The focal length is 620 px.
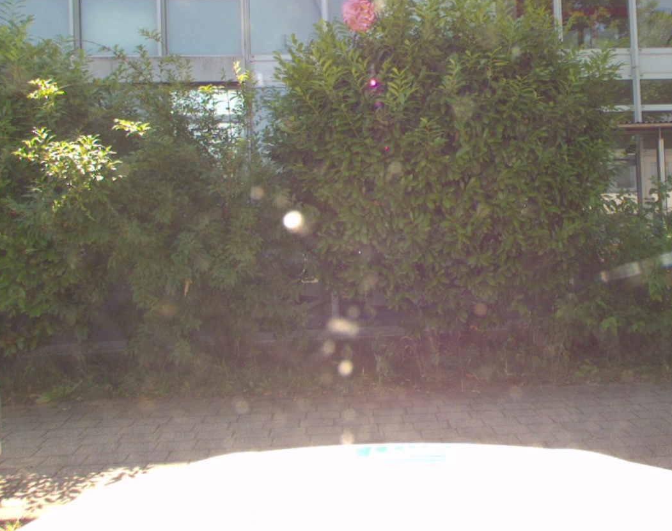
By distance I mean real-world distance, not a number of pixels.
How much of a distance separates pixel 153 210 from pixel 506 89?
3.26 metres

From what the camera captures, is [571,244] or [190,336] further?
[190,336]

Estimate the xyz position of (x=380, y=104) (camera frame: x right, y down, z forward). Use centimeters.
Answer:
(39, -135, 516)

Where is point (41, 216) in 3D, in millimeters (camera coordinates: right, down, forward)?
(-2165, -375, 4861)

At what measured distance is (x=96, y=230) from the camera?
462 cm

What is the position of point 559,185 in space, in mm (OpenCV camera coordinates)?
(2009, -698, 5312)

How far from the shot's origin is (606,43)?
5.67m

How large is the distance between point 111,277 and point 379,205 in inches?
93.0

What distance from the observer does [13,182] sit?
5287 millimetres

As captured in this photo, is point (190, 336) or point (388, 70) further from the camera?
point (190, 336)

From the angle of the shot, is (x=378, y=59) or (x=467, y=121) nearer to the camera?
(x=467, y=121)

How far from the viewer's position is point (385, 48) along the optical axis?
5.42 metres

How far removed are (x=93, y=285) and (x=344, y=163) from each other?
96.6 inches

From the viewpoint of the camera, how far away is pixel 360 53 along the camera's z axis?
19.0ft

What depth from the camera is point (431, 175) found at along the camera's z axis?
504cm

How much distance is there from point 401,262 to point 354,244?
1.58ft

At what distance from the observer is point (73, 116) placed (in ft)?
18.6

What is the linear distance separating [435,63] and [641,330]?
2922mm

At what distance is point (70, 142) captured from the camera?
5.15 m

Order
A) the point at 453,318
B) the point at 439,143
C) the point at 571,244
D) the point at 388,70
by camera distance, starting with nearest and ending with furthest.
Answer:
1. the point at 439,143
2. the point at 388,70
3. the point at 571,244
4. the point at 453,318

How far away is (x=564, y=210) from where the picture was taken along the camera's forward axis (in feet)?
17.6

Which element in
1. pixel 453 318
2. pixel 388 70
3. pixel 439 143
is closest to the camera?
pixel 439 143

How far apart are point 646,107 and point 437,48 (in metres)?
5.39
